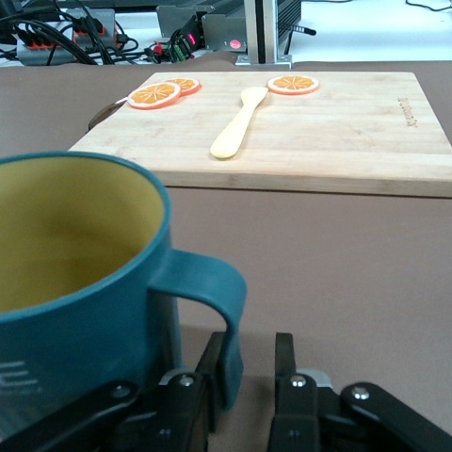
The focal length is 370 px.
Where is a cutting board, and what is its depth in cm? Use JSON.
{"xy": [366, 134], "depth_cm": 32.1}
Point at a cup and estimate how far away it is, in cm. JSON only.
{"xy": [79, 277], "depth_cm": 15.6}
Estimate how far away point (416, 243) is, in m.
0.238
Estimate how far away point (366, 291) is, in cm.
20.9
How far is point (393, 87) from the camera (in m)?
0.406
